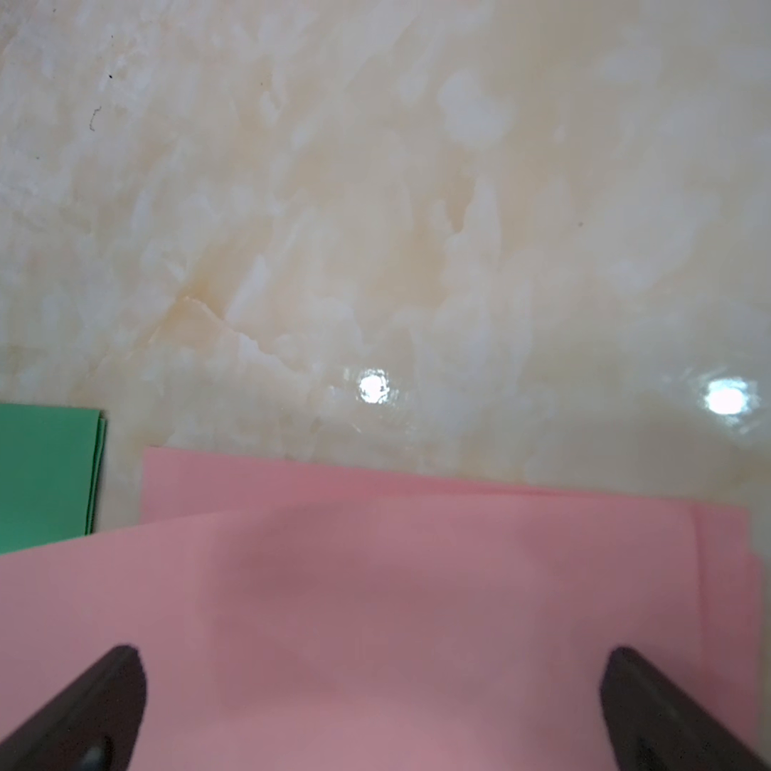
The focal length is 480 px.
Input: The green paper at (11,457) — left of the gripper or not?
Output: yes
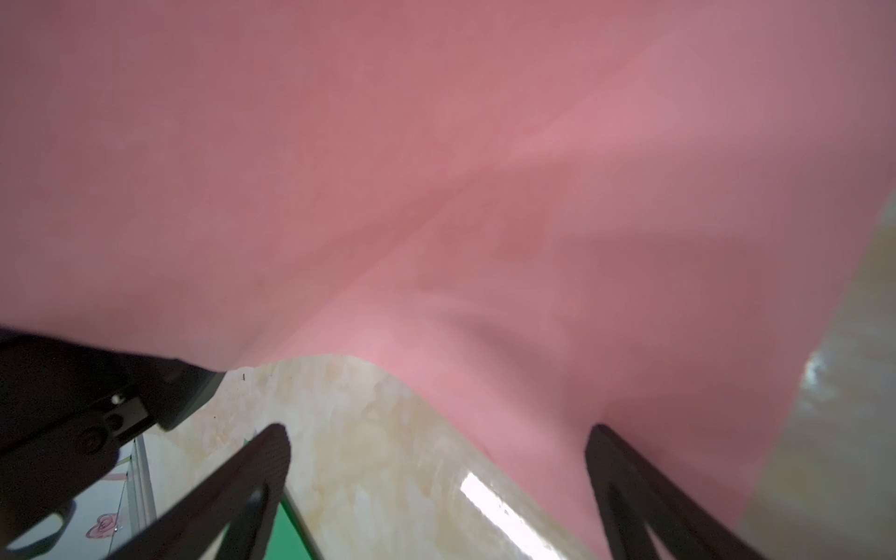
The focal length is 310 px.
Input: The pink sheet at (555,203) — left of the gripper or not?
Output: no
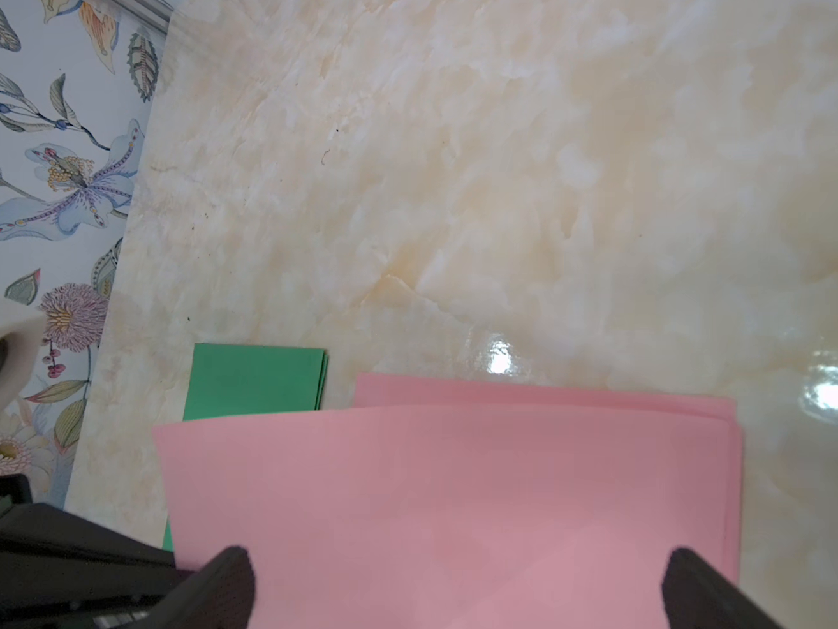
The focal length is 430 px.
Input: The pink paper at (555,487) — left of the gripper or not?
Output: no
